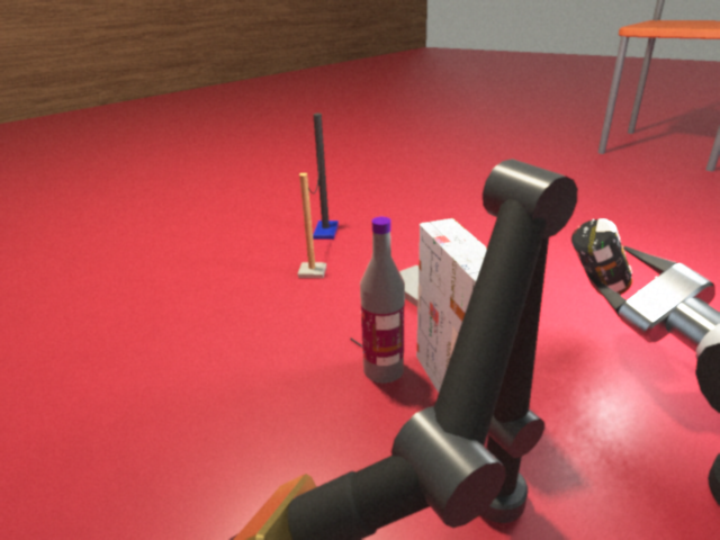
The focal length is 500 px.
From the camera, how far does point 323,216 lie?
143.4 centimetres

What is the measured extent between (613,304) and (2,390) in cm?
108.7

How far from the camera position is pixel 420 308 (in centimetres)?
89.5

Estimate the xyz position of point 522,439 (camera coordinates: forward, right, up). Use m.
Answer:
(0.590, 0.191, -0.199)

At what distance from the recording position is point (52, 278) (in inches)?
50.55

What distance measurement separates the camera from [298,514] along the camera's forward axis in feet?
1.249

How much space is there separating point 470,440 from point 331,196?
1.424m

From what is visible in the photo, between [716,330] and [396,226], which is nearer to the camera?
[716,330]

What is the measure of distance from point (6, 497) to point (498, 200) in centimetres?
79.1

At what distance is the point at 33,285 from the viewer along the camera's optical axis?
1257 millimetres

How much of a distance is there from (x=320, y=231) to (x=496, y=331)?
1.085 metres

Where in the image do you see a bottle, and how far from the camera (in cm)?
[383, 309], 82.5 cm

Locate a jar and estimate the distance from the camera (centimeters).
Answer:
[602, 254], 84.0 centimeters

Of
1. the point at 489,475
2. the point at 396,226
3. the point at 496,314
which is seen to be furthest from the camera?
the point at 396,226

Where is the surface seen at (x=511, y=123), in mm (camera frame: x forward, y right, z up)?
(2519, 759, 736)

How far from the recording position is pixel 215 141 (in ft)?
7.922

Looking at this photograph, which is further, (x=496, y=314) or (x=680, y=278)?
(x=680, y=278)

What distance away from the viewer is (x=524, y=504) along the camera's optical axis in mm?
660

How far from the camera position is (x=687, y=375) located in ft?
2.930
